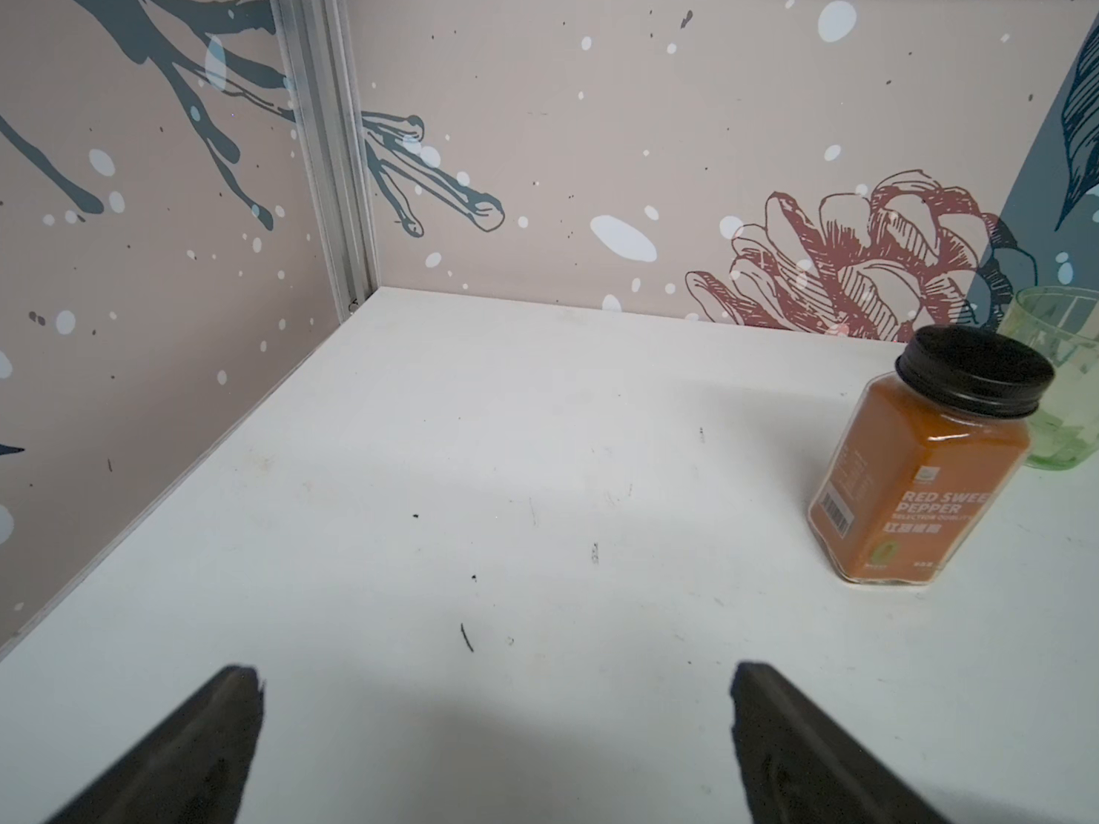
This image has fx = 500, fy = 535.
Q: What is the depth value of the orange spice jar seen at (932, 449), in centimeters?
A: 18.8 centimeters
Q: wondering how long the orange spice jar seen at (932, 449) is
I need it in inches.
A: 4.3 inches
